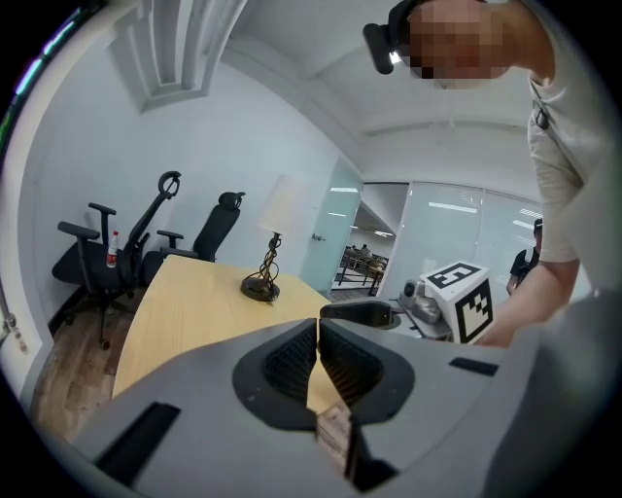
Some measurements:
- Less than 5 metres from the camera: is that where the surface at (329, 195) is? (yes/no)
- Yes.
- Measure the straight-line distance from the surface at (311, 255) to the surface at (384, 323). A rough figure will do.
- 2.0 metres.
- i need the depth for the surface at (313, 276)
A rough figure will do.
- 2.3 metres.
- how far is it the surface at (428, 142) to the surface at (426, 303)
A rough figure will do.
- 3.0 metres.
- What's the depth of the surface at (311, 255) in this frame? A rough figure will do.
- 2.2 metres.
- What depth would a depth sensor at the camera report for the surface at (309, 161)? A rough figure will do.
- 1.8 metres.
